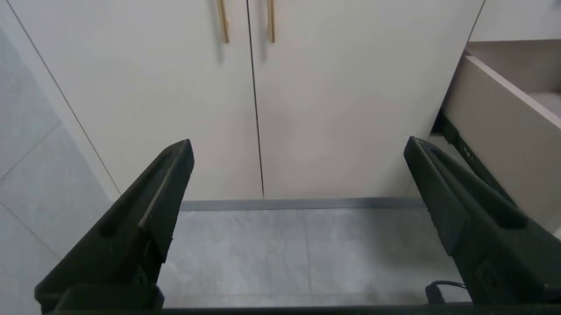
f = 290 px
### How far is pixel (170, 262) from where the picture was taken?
83.7 centimetres

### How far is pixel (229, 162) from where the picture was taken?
75.3 centimetres

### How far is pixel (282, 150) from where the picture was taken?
72.8 centimetres

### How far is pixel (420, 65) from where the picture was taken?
57.9 centimetres

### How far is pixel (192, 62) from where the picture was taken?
56.4 centimetres

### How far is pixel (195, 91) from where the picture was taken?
60.7 centimetres

